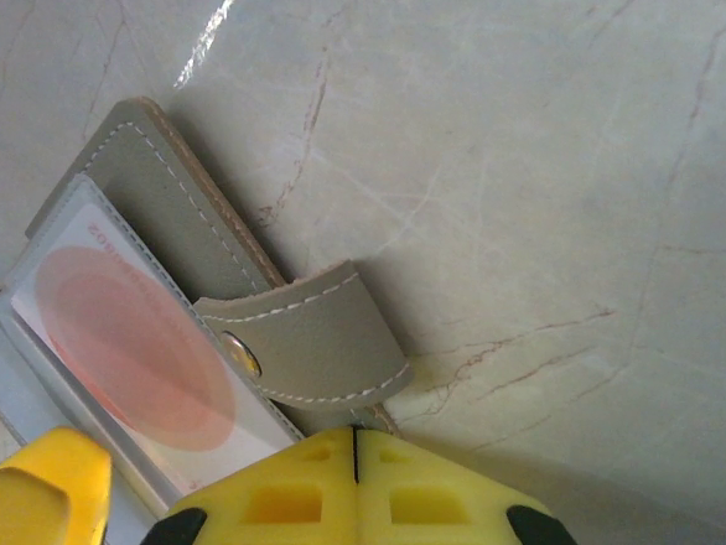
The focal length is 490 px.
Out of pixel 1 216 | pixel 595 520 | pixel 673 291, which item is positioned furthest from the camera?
pixel 1 216

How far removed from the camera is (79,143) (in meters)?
0.097

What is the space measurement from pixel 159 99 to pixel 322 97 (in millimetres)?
33

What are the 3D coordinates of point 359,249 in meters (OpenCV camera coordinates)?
(-0.001, -0.004, 0.077)

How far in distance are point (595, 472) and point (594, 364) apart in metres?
0.020

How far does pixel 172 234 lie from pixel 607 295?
0.068 metres

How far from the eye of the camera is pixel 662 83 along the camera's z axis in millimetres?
51

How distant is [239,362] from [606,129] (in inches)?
2.51

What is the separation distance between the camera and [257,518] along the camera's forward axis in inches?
2.72

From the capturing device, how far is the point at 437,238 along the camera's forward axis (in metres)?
0.070

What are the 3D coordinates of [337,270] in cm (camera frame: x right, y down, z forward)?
(-0.4, 0.0, 7.2)

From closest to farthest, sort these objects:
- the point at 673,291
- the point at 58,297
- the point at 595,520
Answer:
the point at 673,291, the point at 595,520, the point at 58,297

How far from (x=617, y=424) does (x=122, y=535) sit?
0.489ft

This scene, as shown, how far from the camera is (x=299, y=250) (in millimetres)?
83

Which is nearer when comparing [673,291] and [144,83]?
[673,291]

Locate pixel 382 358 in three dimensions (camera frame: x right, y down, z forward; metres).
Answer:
(0.003, 0.013, 0.075)

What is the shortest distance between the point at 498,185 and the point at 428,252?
0.047ft

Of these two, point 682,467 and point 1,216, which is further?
point 1,216

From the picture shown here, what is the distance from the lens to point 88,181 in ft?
0.276

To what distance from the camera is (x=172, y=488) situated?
121mm

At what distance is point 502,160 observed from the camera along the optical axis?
0.061m

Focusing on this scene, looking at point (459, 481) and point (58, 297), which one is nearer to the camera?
point (459, 481)

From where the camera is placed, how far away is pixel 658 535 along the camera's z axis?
7.5cm
